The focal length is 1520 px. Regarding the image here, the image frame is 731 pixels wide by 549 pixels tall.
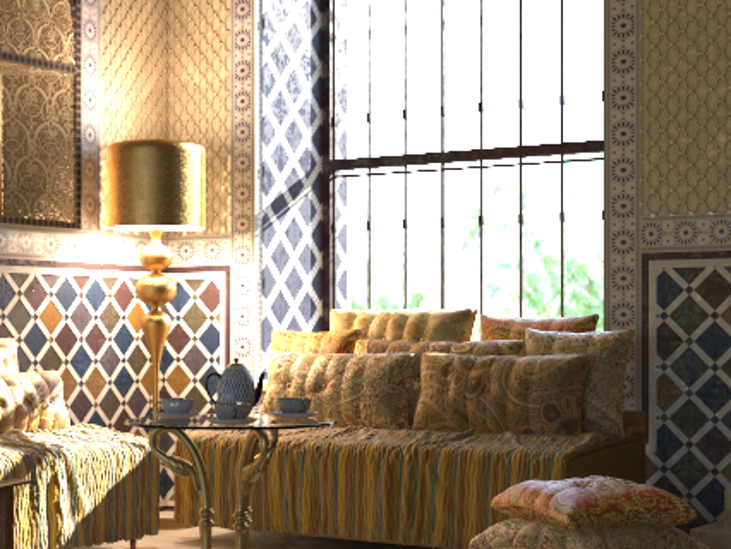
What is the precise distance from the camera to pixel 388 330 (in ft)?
35.0

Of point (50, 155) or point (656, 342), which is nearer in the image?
point (656, 342)

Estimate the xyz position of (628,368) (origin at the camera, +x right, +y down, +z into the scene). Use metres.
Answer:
(1.71, 0.62, 10.08)

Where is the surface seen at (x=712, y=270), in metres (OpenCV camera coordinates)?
(2.19, -0.02, 9.82)

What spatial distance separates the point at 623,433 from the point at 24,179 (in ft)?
15.1

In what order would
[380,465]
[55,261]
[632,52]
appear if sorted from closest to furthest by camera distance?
[380,465]
[632,52]
[55,261]

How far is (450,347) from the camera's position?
1025 cm

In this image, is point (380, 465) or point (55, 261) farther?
point (55, 261)

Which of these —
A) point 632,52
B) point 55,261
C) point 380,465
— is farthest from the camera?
point 55,261

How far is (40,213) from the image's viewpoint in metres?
11.0

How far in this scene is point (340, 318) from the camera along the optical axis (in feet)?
35.9

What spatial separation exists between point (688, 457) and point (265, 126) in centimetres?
413

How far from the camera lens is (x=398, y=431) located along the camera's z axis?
9.92 m

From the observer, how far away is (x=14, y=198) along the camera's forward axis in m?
10.9

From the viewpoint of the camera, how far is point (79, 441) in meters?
9.41

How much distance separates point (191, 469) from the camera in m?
7.75

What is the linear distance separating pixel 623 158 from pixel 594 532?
10.8 feet

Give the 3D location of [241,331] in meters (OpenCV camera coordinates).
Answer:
(-0.96, 0.44, 11.66)

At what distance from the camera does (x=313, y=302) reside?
12.3 meters

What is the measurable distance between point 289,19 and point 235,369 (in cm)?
499

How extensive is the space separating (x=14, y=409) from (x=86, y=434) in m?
0.55

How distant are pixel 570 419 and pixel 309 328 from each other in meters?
3.29
